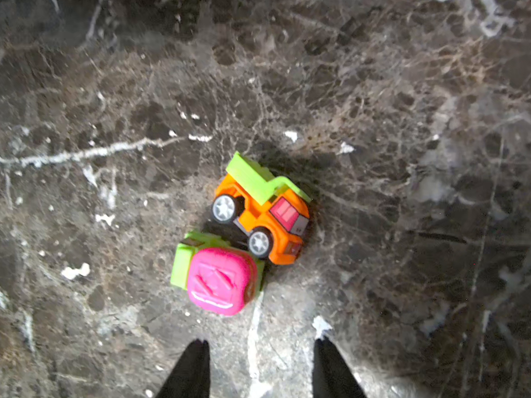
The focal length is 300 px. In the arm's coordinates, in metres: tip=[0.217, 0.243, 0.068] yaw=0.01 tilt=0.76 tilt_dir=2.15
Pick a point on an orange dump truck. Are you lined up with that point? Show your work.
Orange dump truck: at (262, 218)
Where the gripper would land if it went straight down: (312, 308)
Error right in the picture: about -0.013 m
Error up in the picture: about 0.039 m
Picture right, in the arm's axes = (cos(yaw), sin(yaw)) = (cos(0.01), sin(0.01)) = (1.000, 0.010)
Picture up, in the arm's axes = (-sin(yaw), cos(yaw)) = (-0.010, 1.000)
Move = error right * picture right + error up * picture up = -0.013 * (1.000, 0.010) + 0.039 * (-0.010, 1.000) = (-0.013, 0.039) m
Goal = tip + move = (0.217, 0.243) + (-0.013, 0.039) = (0.204, 0.282) m
Distance to move = sqrt((-0.013)^2 + 0.039^2) = 0.041 m
Lined up (within 0.02 m)? 0.041 >= 0.02, so no
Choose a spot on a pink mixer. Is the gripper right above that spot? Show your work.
Pink mixer: at (219, 277)
Where the gripper would land if it went straight down: (312, 308)
Error right in the picture: about -0.030 m
Error up in the picture: about 0.015 m
Picture right, in the arm's axes = (cos(yaw), sin(yaw)) = (cos(0.01), sin(0.01)) = (1.000, 0.010)
Picture up, in the arm's axes = (-sin(yaw), cos(yaw)) = (-0.010, 1.000)
Move = error right * picture right + error up * picture up = -0.030 * (1.000, 0.010) + 0.015 * (-0.010, 1.000) = (-0.030, 0.015) m
Goal = tip + move = (0.217, 0.243) + (-0.030, 0.015) = (0.187, 0.258) m
Distance to move = sqrt((-0.030)^2 + 0.015^2) = 0.034 m
Lined up (within 0.02 m)? 0.034 >= 0.02, so no
